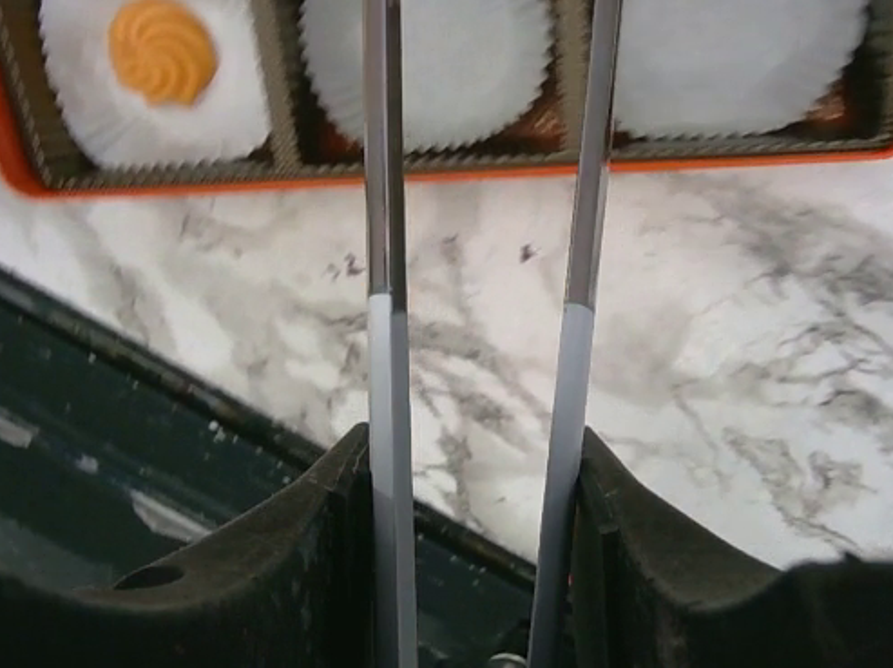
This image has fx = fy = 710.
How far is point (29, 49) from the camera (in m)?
0.262
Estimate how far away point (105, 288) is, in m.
0.338
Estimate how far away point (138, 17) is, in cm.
27.3
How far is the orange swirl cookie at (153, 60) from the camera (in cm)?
28.5
